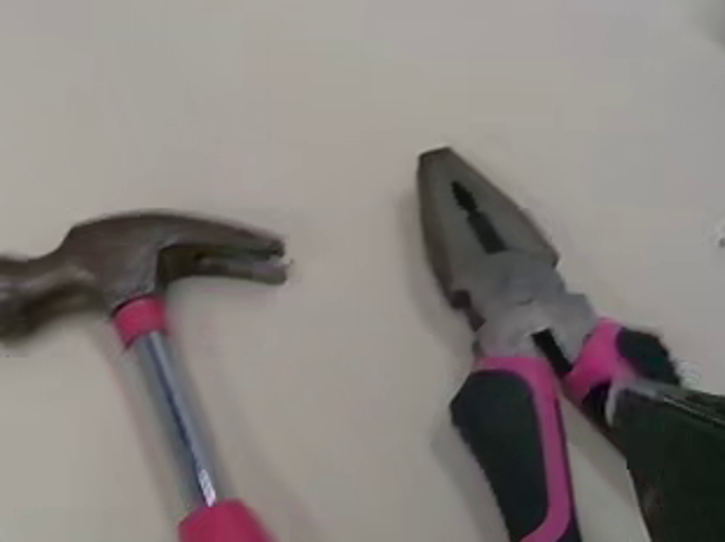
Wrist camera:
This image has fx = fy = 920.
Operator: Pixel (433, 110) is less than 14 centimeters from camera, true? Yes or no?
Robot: No.
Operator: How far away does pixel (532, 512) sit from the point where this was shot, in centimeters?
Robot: Approx. 18.4 centimeters.
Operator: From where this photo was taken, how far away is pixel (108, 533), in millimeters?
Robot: Approx. 186 millimeters.
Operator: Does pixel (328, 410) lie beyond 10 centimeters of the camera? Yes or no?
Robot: Yes.
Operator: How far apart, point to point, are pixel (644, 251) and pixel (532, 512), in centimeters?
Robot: Approx. 7.6 centimeters.
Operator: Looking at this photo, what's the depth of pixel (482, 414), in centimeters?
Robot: Approx. 19.5 centimeters.
